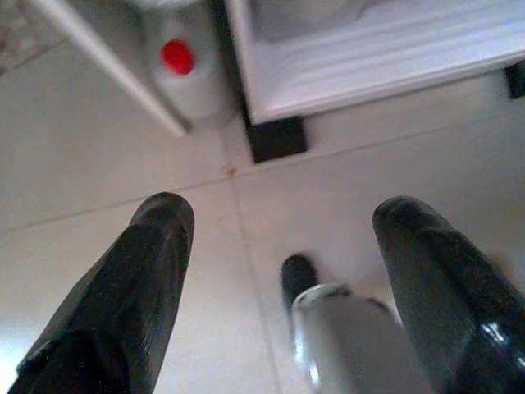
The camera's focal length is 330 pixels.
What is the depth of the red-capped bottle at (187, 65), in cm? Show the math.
Real size: about 9.4 cm
Edge pixels: (152, 76), (219, 56)
Apparent size = sqrt((219 - 152)^2 + (76 - 56)^2) = 70 px
Depth = focal length * real size / apparent size = 330 * 9.4 / 70 = 44.3 cm
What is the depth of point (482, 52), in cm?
56.5
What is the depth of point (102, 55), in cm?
34.3
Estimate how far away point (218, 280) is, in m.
0.643
